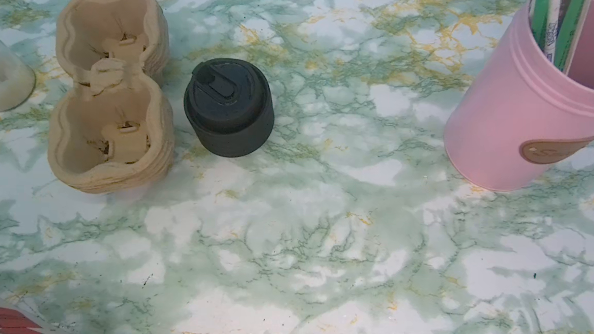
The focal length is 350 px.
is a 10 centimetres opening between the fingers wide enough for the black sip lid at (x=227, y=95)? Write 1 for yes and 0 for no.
1
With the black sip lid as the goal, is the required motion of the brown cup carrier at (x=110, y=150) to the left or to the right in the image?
right
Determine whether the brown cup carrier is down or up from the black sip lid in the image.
down
